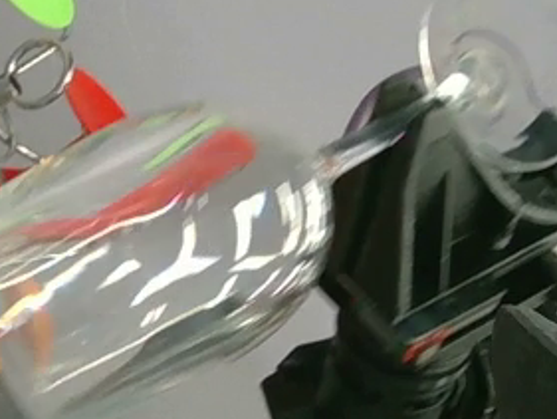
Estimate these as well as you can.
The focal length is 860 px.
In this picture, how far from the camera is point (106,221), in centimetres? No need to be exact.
It's 20 cm away.
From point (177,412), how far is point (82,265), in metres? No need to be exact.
I'd say 0.80 m.
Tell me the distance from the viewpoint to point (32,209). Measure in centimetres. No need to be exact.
Estimated at 20 cm.
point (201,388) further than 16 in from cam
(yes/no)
yes
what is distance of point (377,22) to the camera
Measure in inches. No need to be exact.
Roughly 36 in from the viewpoint.
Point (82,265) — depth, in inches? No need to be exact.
8 in.
